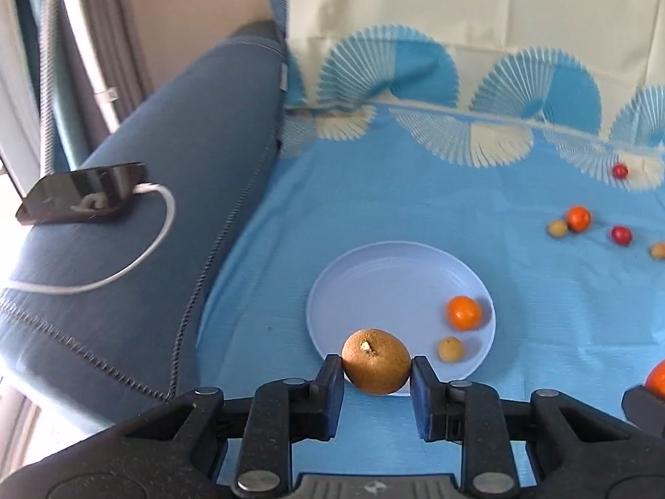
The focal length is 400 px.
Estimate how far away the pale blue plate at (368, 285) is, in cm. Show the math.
True size ~ 20.0 cm
Edges: (310, 288), (495, 324)
Size in the image = sqrt((495 - 310)**2 + (324 - 288)**2) = 188 px
Distance = focal length * true size / size in the image = 400 * 20.0 / 188 = 42.6 cm
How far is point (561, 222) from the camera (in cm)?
51.2
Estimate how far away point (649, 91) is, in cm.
61.1
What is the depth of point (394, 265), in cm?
46.7
